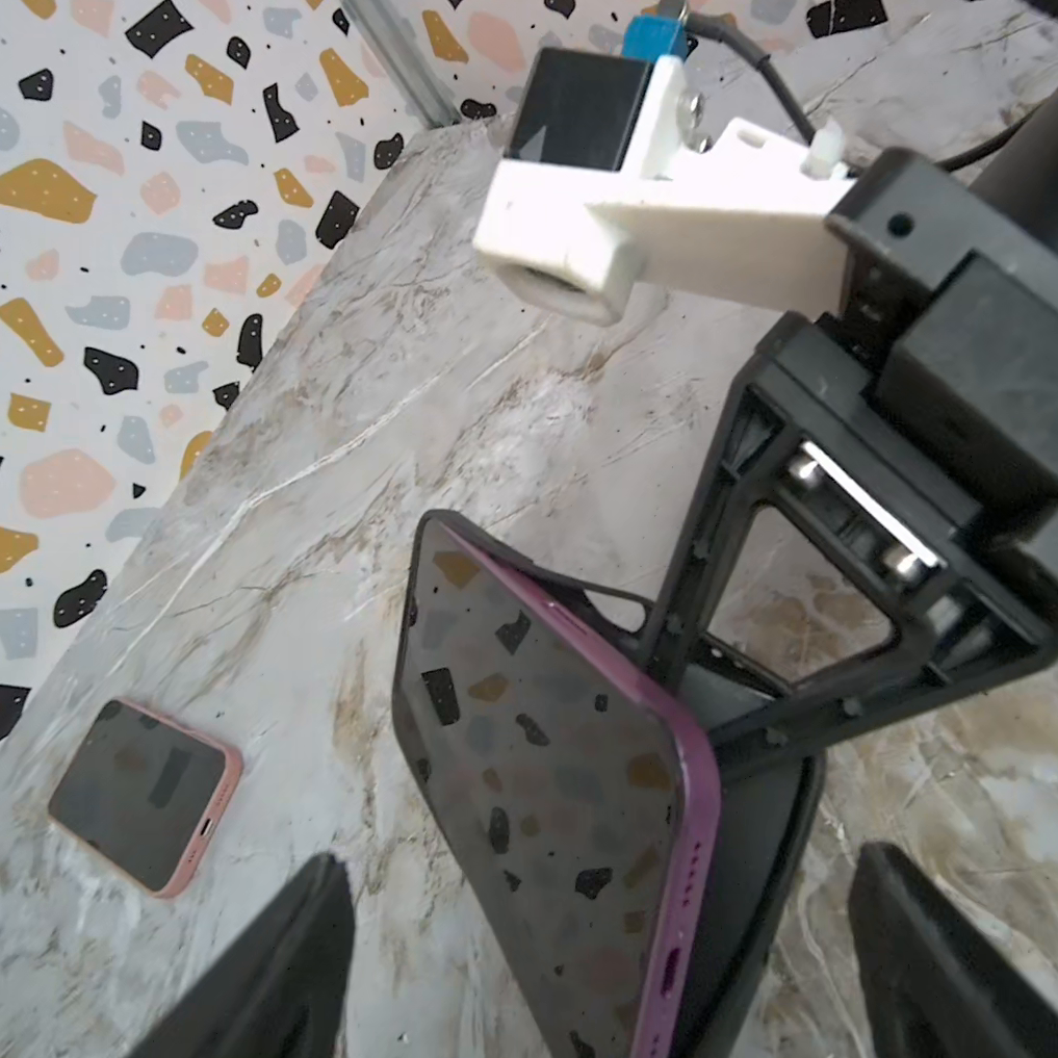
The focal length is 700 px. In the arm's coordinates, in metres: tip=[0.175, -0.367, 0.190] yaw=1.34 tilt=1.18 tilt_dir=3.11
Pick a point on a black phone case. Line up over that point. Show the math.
Black phone case: pixel (769, 843)
Where the gripper would land: (688, 942)
Error right in the image ~ 0.014 m
Error up in the image ~ 0.016 m
Image right, in the arm's axes = (cos(yaw), sin(yaw)) = (cos(1.34), sin(1.34)) = (0.229, 0.973)
Image up, in the arm's axes = (-sin(yaw), cos(yaw)) = (-0.973, 0.229)
Move = error right * image right + error up * image up = 0.014 * (0.229, 0.973) + 0.016 * (-0.973, 0.229) = (-0.012, 0.017) m
New position = tip + move = (0.175, -0.367) + (-0.012, 0.017) = (0.163, -0.350) m
Distance to move = sqrt((-0.012)**2 + 0.017**2) = 0.021 m
Lined up to begin with (within 0.02 m)? 0.021 >= 0.02, so no
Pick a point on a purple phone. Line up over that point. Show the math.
Purple phone: pixel (553, 790)
Where the gripper would land: (688, 942)
Error right in the image ~ -0.025 m
Error up in the image ~ 0.026 m
Image right, in the arm's axes = (cos(yaw), sin(yaw)) = (cos(1.34), sin(1.34)) = (0.229, 0.973)
Image up, in the arm's axes = (-sin(yaw), cos(yaw)) = (-0.973, 0.229)
Move = error right * image right + error up * image up = -0.025 * (0.229, 0.973) + 0.026 * (-0.973, 0.229) = (-0.031, -0.018) m
New position = tip + move = (0.175, -0.367) + (-0.031, -0.018) = (0.144, -0.385) m
Distance to move = sqrt((-0.031)**2 + (-0.018)**2) = 0.036 m
Lined up to begin with (within 0.02 m)? 0.036 >= 0.02, so no
